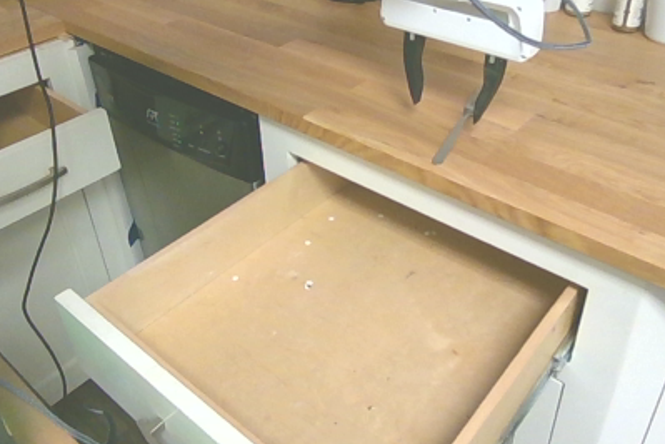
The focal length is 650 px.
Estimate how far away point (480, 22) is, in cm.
72.2
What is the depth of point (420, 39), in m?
0.788
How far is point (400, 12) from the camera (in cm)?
78.1
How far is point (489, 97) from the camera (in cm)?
77.3
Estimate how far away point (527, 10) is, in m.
0.677
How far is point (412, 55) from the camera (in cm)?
80.5
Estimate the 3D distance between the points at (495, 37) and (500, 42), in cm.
0.8
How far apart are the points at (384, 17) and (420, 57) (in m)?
0.067
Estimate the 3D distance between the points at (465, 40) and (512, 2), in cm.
7.8
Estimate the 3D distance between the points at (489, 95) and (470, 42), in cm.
7.1
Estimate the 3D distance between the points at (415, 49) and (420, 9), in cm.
5.5
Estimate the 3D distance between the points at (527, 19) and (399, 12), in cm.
16.5
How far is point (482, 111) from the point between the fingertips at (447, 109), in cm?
5.5
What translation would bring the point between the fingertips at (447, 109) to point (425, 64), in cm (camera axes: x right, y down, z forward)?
-2.7, -5.6, -0.1
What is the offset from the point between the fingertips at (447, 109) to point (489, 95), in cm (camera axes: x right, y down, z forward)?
4.2, -1.3, -4.9
